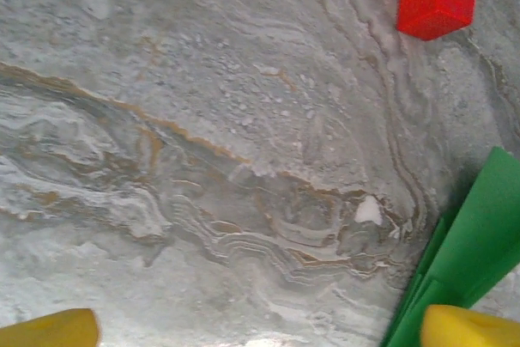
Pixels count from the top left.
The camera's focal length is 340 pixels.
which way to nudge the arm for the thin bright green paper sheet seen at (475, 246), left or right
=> right
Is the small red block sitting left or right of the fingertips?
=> right
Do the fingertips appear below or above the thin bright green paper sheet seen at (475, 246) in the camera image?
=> below
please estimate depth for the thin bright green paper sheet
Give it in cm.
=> 23.2
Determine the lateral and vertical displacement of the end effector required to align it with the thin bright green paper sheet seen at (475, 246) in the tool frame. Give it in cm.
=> 15.1 to the right; 5.7 down
